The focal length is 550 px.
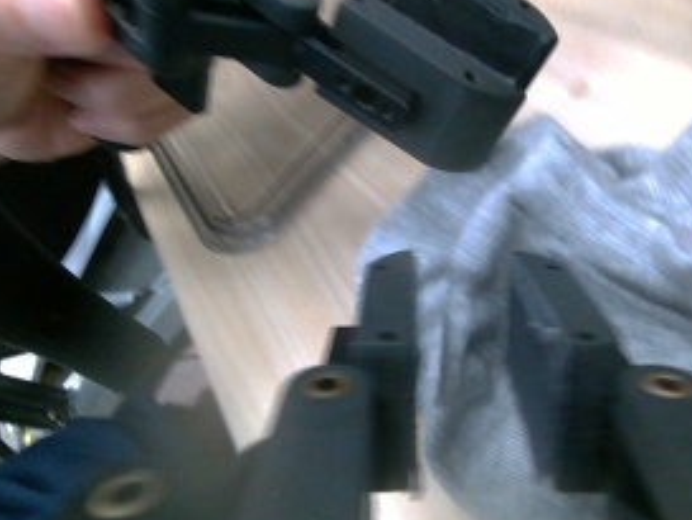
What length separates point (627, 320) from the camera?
3.34 inches

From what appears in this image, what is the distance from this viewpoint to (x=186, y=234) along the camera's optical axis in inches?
9.59

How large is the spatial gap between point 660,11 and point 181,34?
13.2 centimetres

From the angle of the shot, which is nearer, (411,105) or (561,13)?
(411,105)

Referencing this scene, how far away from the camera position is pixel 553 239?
0.313 ft

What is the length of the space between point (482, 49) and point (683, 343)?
3.19 inches

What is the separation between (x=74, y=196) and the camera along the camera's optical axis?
4.719 feet

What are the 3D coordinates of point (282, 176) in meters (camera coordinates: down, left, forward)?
(-0.032, 0.023, 0.216)

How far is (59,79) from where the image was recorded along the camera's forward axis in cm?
14.7

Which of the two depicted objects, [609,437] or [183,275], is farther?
[183,275]

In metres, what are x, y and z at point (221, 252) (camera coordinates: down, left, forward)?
(-0.003, 0.047, 0.221)

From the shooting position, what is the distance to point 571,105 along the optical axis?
15.4 centimetres

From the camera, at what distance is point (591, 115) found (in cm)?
14.8

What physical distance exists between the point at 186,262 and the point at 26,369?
1.41m

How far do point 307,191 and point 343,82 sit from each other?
9.5cm

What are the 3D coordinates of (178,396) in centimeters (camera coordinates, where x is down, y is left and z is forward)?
(7.5, 9.0, 31.5)

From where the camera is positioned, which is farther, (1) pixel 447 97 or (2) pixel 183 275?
(2) pixel 183 275

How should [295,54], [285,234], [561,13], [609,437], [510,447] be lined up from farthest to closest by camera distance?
1. [285,234]
2. [561,13]
3. [295,54]
4. [510,447]
5. [609,437]

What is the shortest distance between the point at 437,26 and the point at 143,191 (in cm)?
19.5

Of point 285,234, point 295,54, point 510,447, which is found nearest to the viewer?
point 510,447

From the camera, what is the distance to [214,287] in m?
0.22

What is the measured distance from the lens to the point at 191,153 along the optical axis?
26.8 centimetres
